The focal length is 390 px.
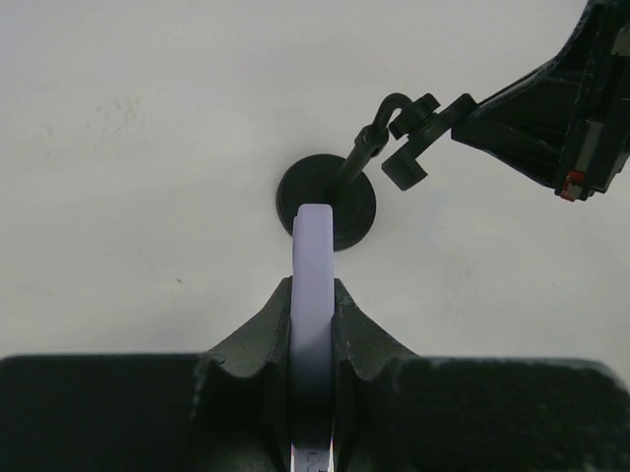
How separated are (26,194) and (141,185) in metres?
0.105

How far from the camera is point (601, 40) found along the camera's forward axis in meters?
0.163

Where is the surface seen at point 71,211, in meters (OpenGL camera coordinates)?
(-0.240, 0.030, -0.375)

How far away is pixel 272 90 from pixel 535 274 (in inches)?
15.47

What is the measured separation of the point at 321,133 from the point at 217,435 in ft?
1.453

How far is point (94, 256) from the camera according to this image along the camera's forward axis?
0.369m

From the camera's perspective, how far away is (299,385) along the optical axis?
9.8cm

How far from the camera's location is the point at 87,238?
0.371 meters

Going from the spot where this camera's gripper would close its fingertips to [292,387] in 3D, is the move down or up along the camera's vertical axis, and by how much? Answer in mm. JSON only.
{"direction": "down", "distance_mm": 20}

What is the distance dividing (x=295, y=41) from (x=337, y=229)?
0.257m

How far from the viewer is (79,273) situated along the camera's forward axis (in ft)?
1.186

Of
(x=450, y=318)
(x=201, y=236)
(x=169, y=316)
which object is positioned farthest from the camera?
(x=450, y=318)

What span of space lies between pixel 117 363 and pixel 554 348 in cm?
52.6

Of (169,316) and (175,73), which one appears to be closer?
(169,316)

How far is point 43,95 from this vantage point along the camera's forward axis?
0.399 m

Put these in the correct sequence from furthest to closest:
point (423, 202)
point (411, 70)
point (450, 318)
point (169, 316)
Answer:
1. point (411, 70)
2. point (423, 202)
3. point (450, 318)
4. point (169, 316)

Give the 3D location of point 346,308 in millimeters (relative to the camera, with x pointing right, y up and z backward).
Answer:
(8, -19, -109)

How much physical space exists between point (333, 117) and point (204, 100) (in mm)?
152

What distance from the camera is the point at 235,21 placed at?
1.564 feet

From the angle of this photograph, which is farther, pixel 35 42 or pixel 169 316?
pixel 35 42

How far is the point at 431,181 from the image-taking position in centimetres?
47.7

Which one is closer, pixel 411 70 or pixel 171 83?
pixel 171 83

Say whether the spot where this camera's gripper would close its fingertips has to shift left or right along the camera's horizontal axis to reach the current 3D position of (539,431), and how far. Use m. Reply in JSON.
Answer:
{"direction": "right", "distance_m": 0.019}

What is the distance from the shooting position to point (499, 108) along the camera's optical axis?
227 mm

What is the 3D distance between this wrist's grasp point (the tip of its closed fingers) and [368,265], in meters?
0.285

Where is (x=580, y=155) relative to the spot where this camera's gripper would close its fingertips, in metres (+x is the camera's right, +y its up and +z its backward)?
(0.135, 0.061, -0.044)

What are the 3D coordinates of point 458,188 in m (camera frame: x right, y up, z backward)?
(0.177, 0.068, -0.483)
